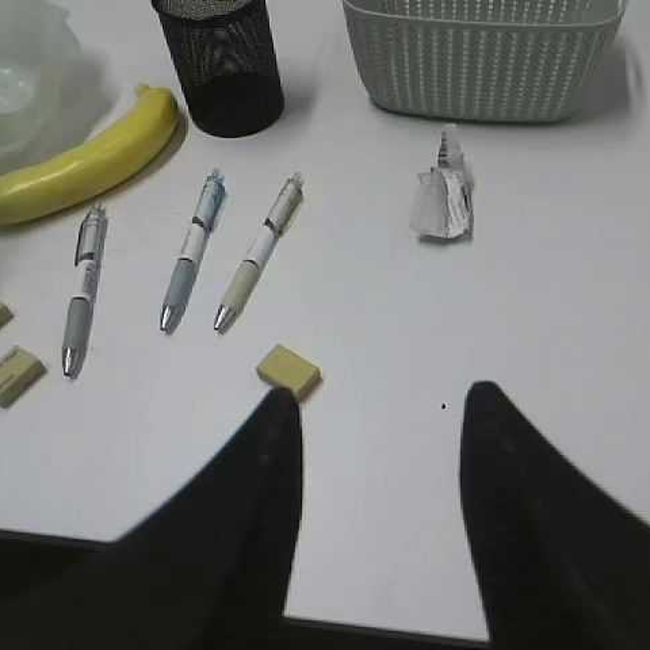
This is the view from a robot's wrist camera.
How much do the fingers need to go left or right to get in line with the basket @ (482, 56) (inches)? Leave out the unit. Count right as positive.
3.1

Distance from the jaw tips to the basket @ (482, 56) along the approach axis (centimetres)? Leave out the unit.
40.0

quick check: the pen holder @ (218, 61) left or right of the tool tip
left

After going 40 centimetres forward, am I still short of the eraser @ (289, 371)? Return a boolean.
false

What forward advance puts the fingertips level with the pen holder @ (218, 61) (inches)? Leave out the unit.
16.5

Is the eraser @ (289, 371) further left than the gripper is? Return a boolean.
true

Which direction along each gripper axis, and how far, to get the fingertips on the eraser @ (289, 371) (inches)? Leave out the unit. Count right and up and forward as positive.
(-2.0, -4.8, 9.1)

